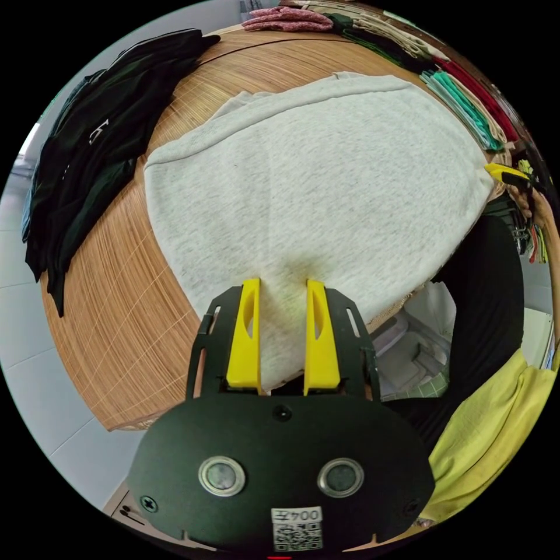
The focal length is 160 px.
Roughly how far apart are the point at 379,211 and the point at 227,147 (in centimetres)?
25.9

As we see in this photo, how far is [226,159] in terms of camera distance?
0.21 metres

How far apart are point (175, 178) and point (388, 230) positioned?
332 millimetres

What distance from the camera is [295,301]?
0.711 ft

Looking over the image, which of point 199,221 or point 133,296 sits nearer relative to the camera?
point 199,221

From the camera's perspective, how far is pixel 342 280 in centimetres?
21.6

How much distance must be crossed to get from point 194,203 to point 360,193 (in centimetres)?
23.8

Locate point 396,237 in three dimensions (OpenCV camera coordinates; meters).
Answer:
(0.172, -0.070, 0.203)

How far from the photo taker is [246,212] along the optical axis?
21.1 cm

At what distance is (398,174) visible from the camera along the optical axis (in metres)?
0.19

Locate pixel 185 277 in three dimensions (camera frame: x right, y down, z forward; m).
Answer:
(-0.128, -0.010, 0.201)

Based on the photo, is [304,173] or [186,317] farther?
[186,317]

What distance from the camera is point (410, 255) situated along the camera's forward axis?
0.669 feet

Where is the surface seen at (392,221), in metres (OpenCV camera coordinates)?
(0.164, -0.094, 0.200)

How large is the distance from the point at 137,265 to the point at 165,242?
14.9 centimetres

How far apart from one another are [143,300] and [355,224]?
404 mm

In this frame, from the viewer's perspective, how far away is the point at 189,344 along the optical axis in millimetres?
264

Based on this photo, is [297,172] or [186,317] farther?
[186,317]

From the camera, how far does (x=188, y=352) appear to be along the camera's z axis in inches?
10.43

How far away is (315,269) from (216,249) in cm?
13.4

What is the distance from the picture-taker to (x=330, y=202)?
0.675ft
